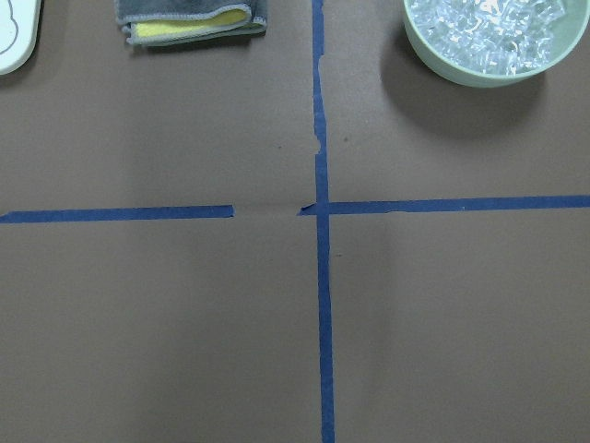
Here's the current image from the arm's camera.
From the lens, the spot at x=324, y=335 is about 33 cm away.
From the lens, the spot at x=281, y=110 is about 35 cm away.
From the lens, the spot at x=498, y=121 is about 35 cm away.
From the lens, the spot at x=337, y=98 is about 35 cm away.
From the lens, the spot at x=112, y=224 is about 34 cm away.
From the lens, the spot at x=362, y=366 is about 32 cm away.
